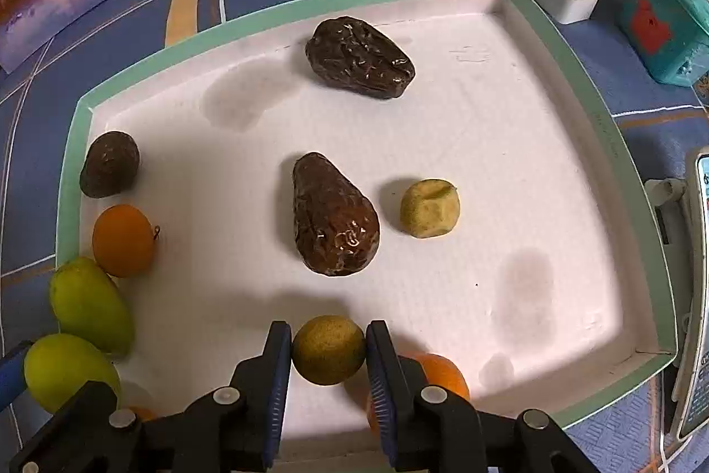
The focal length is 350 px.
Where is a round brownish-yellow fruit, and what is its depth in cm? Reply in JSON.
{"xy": [430, 205], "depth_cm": 12.5}
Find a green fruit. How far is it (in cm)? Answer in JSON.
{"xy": [91, 309], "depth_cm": 12.6}
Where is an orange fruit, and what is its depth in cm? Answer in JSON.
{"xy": [122, 230], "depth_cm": 14.0}
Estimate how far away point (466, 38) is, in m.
0.16
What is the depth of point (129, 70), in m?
0.17
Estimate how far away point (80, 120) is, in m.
0.17
